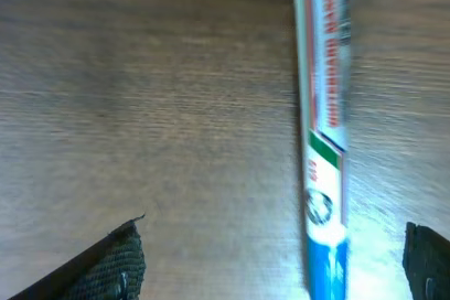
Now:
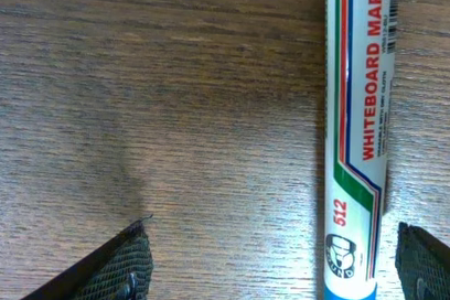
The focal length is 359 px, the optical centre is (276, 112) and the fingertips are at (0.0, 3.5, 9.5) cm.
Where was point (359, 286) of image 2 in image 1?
[333, 233]
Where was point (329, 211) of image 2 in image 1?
[307, 171]
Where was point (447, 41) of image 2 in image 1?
[392, 38]
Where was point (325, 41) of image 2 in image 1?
[297, 39]
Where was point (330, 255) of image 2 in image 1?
[308, 206]
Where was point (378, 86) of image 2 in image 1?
[336, 70]
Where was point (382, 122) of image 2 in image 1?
[341, 99]
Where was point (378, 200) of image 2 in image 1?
[345, 161]
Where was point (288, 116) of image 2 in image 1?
[273, 99]
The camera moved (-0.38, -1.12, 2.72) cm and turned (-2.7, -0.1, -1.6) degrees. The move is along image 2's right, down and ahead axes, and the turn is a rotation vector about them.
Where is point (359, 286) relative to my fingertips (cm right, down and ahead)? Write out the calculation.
Same point in image 1: (333, 233)
Lens distortion: small
Corrected for the turn = (333, 233) rotated by (2.7, 0.1, 1.6) degrees = (330, 216)
Shift in y = 216 − 286 = -70 px
Pixels from centre = 216 − 112 = 104 px
Depth = (focal length × move down − pixels from centre × move ahead) ÷ shift = (359 × (-1.12) − 104 × 2.72) ÷ (-70) = (-402.08 − 282.88) ÷ (-70) = -684.96 ÷ (-70) = 9.8 cm
Right of the camera = (x − centre x) × depth ÷ focal length = (359 − 276) × 9.8 ÷ 359 = 2.3 cm
Down from the camera = (y − centre y) × depth ÷ focal length = (286 − 112) × 9.8 ÷ 359 = 4.7 cm
From the fingertips = (right, down, depth) − fingertips = (2.3, 4.7, 9.8) − (0.0, 3.5, 9.5) = (2.3, 1.2, 0.3) cm
Would the fingertips close on that exact spot? maybe
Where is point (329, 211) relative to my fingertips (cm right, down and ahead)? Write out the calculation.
Same point in image 1: (307, 171)
Lens distortion: small
Corrected for the turn = (307, 171) rotated by (2.7, 0.1, 1.6) degrees = (306, 155)
Shift in y = 155 − 211 = -56 px
Pixels from centre = 155 − 112 = 43 px
Depth = (focal length × move down − pixels from centre × move ahead) ÷ shift = (359 × (-1.12) − 43 × 2.72) ÷ (-56) = (-402.08 − 116.96) ÷ (-56) = -519.04 ÷ (-56) = 9.3 cm
Right of the camera = (x − centre x) × depth ÷ focal length = (329 − 276) × 9.3 ÷ 359 = 1.4 cm
Down from the camera = (y − centre y) × depth ÷ focal length = (211 − 112) × 9.3 ÷ 359 = 2.6 cm
From the fingertips = (right, down, depth) − fingertips = (1.4, 2.6, 9.3) − (0.0, 3.5, 9.5) = (1.4, -0.9, -0.2) cm
Would the fingertips close on that exact spot? yes
